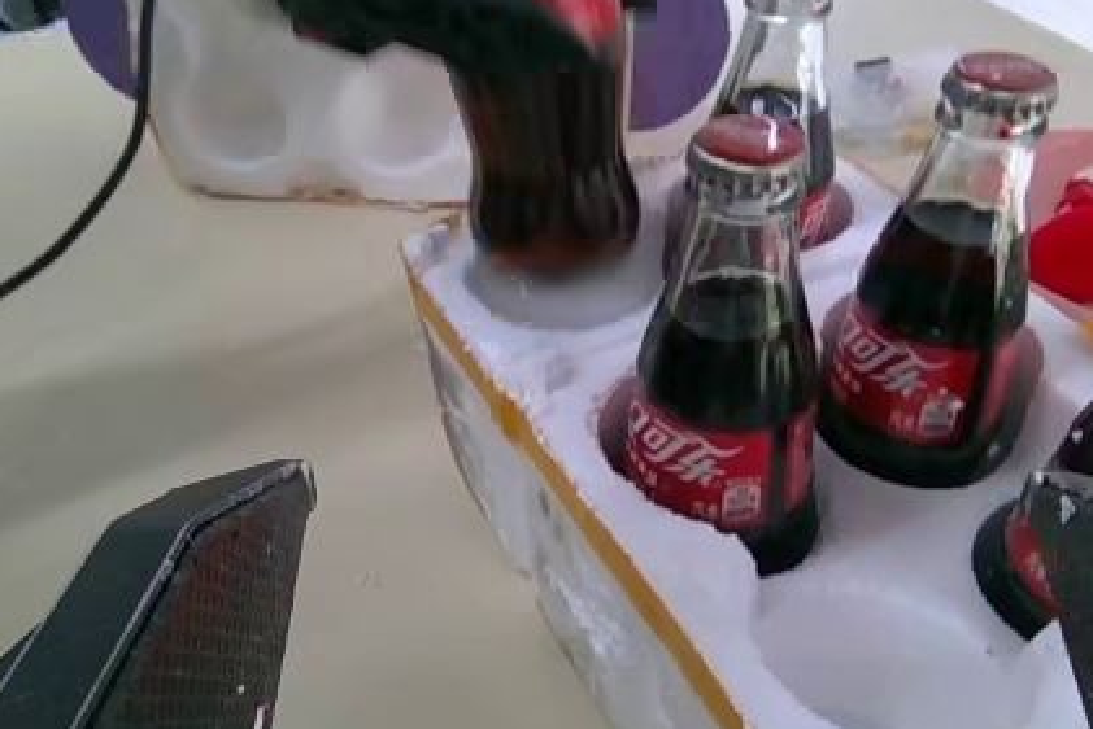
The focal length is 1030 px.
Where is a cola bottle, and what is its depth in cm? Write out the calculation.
Pixel: (720, 431)
Opposite edges: (642, 346), (814, 343)
Size in the image = √((814 − 642)² + (346 − 343)²) = 172 px
True size ≈ 4.4 cm
Depth = focal length × true size ÷ size in the image = 1030 × 4.4 ÷ 172 = 26.3 cm
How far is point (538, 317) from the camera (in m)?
0.332
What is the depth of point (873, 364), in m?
0.296
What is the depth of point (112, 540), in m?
0.075
